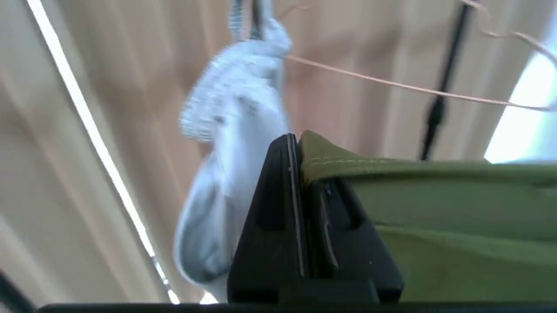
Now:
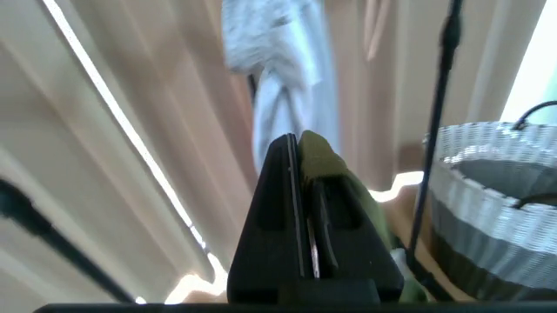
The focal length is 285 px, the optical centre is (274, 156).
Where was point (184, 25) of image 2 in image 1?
[181, 65]
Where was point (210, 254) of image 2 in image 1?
[170, 291]
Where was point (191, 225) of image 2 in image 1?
[154, 258]
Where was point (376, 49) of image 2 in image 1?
[364, 109]
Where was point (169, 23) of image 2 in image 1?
[165, 61]
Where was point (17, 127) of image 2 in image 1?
out of view
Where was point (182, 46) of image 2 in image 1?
[175, 84]
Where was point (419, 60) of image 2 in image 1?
[403, 123]
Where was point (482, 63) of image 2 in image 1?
[461, 133]
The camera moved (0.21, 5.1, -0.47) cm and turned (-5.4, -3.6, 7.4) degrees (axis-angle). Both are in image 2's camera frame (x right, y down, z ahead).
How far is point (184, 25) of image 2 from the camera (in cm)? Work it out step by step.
In image 1: (181, 65)
Lens distortion: small
Without the rotation = (181, 65) rotated by (5.4, 3.6, -7.4) degrees = (185, 49)
Parallax in y = 49 - 25 = 24 px
Pixels from centre = 49 - 156 = -107 px
Depth = (focal length * move down - pixels from centre * move ahead) / parallax = (285 * 5.1 - (-107) * (-0.47)) / 24 = (1453.5 - 50.29) / 24 = 1403.21 / 24 = 58.5 cm
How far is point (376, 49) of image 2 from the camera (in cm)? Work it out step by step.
In image 1: (364, 109)
Lens distortion: small
Without the rotation = (364, 109) rotated by (5.4, 3.6, -7.4) degrees = (377, 67)
Parallax in y = 67 - 49 = 18 px
Pixels from centre = 67 - 156 = -89 px
Depth = (focal length * move down - pixels from centre * move ahead) / parallax = (285 * 5.1 - (-89) * (-0.47)) / 18 = (1453.5 - 41.83) / 18 = 1411.67 / 18 = 78.4 cm
